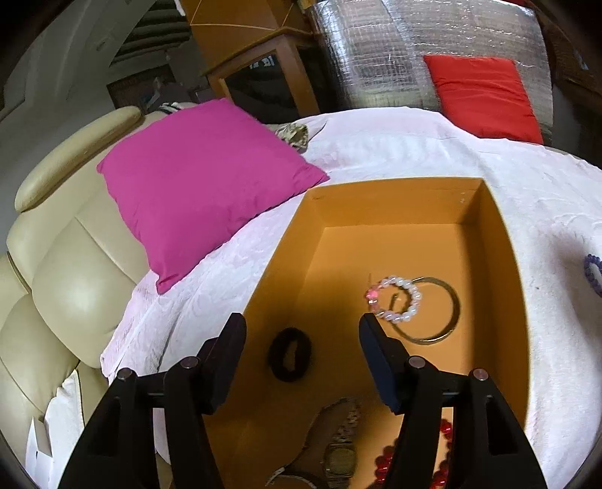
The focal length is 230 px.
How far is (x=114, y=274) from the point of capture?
0.35m

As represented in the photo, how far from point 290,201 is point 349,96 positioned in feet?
2.43

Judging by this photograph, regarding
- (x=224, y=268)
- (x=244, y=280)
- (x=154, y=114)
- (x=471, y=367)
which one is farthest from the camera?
(x=154, y=114)

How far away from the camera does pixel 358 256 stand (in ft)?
0.79

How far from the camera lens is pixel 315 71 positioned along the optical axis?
0.72m

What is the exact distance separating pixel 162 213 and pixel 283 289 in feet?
0.87

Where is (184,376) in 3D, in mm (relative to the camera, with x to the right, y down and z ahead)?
(-40, 40, 64)

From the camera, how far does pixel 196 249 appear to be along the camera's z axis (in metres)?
0.35

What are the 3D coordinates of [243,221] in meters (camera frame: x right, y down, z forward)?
(-0.099, -0.065, 0.388)

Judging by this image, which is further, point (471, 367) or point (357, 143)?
point (357, 143)

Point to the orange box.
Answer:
[500,240]

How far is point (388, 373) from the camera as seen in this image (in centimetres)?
7.3

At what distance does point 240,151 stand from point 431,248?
363 mm

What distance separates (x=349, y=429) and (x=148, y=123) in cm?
90.9

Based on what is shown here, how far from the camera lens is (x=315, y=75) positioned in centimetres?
72.7

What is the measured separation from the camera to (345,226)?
28.2cm

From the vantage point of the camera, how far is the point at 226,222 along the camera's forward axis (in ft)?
1.21

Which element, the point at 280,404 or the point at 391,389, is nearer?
the point at 391,389

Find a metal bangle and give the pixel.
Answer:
(438,312)
